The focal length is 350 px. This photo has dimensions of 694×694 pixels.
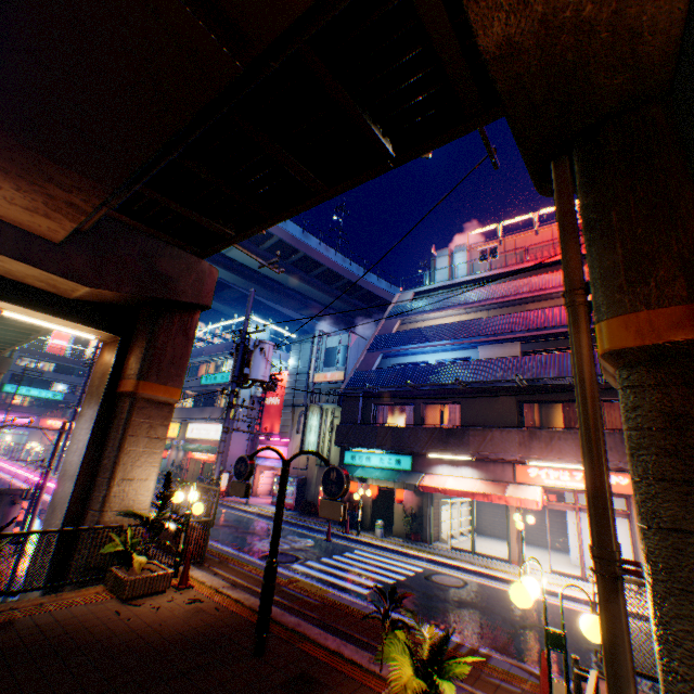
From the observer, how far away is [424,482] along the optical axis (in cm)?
1683

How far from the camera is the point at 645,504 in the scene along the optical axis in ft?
9.72

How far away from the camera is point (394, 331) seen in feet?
79.7

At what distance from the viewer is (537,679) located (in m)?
6.40

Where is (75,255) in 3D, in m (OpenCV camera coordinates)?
(-6.73, -2.27, 8.60)

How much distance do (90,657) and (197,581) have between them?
142 inches

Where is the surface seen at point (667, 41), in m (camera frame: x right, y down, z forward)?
(2.82, -2.69, 3.06)

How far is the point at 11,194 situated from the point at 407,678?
1051 centimetres

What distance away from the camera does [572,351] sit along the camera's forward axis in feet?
12.7

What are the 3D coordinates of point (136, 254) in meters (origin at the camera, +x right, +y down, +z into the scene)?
(-5.93, -2.61, 9.75)

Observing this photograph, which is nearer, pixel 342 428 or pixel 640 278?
pixel 640 278

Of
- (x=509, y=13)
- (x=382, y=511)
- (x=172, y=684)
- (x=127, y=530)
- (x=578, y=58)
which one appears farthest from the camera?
(x=382, y=511)

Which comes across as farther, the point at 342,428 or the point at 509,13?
the point at 342,428

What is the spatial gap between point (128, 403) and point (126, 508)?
2.80 m

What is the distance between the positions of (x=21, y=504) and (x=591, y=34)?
2048 centimetres

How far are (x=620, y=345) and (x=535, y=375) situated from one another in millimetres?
13015

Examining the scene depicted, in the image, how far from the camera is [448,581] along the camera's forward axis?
39.9ft

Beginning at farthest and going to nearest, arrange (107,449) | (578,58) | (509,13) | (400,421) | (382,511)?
(382,511)
(400,421)
(107,449)
(578,58)
(509,13)

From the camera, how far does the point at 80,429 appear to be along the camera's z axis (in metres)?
10.2

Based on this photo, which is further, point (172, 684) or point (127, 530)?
point (127, 530)

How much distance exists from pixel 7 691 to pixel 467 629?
8867mm

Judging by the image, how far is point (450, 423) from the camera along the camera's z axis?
711 inches

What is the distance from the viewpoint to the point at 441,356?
69.1 feet
